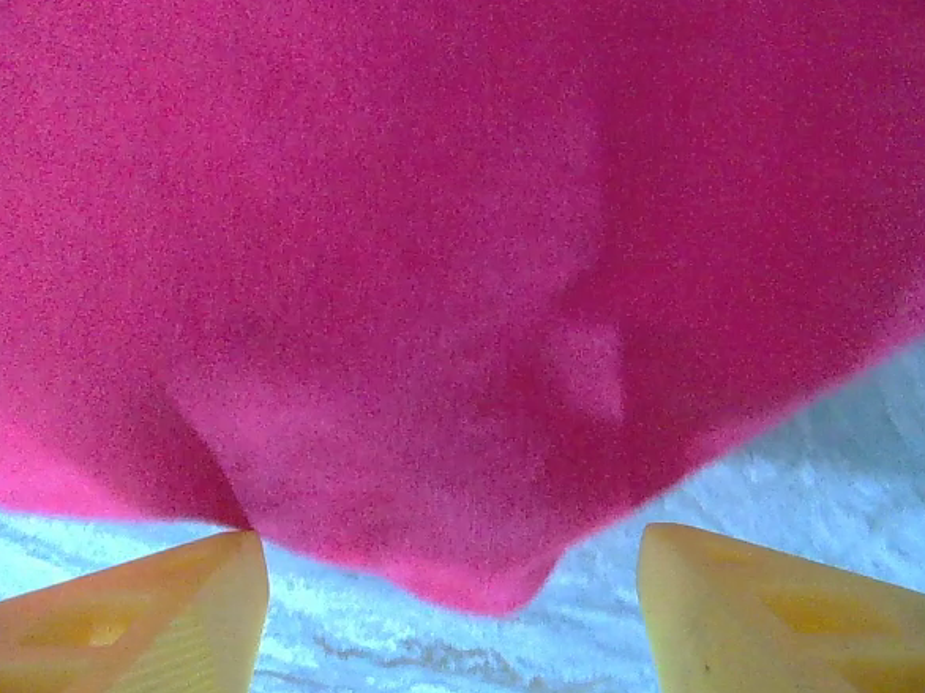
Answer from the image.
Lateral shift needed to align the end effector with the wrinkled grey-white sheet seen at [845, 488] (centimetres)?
Right 6.7 centimetres.

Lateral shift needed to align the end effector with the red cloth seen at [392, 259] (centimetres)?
Left 1.0 centimetres.

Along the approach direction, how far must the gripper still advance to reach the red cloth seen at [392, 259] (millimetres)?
Approx. 32 millimetres.

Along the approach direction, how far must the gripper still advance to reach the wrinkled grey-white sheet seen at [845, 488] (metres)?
Approx. 0.012 metres.

